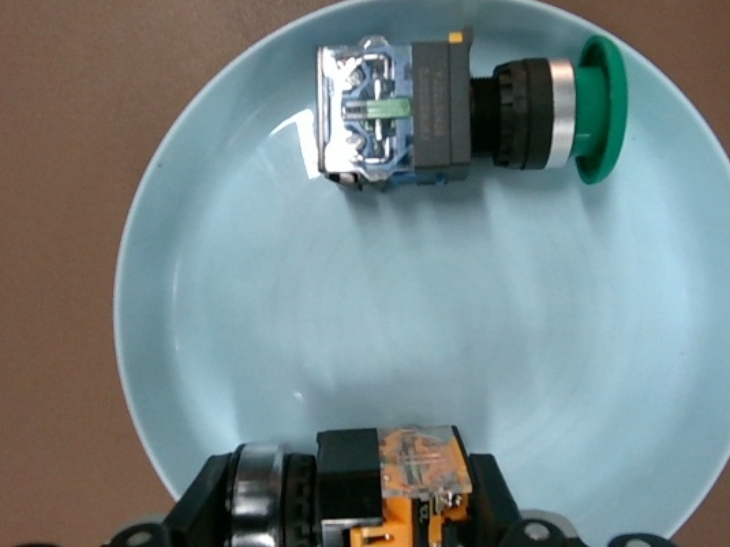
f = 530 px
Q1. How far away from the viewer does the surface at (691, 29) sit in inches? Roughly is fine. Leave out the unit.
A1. 6

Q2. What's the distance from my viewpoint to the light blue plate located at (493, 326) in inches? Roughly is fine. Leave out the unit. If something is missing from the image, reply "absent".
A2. 6

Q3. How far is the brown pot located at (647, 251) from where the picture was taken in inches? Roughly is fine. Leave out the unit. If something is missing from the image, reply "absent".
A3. absent

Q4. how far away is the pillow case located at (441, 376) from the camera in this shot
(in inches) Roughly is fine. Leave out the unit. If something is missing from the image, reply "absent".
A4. absent

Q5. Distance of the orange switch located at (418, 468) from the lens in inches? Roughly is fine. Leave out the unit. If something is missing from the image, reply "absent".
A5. 5

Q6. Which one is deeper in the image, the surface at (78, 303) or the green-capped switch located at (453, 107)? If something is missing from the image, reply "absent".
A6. surface at (78, 303)

